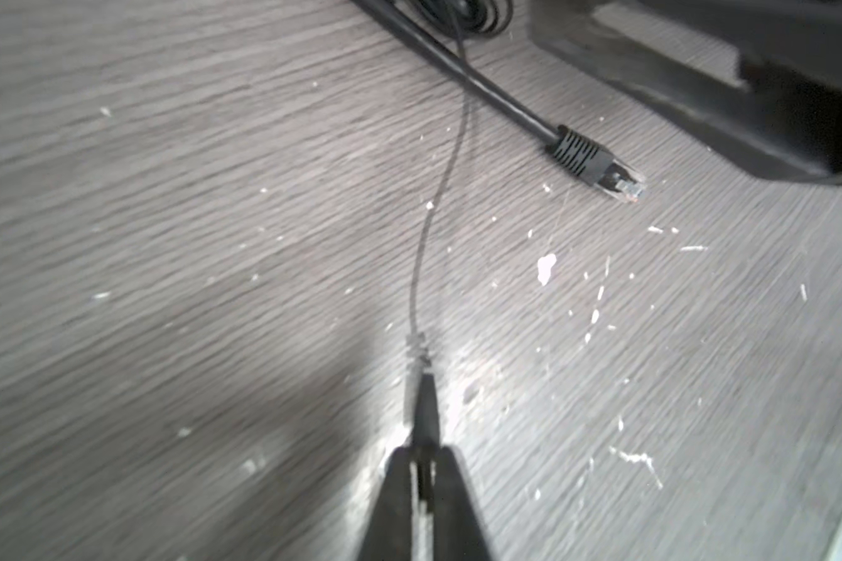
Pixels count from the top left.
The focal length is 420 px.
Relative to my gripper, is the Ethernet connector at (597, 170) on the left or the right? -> right
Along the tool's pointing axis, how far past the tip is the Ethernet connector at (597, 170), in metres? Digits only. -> 0.087
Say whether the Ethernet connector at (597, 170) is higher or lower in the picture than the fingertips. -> higher
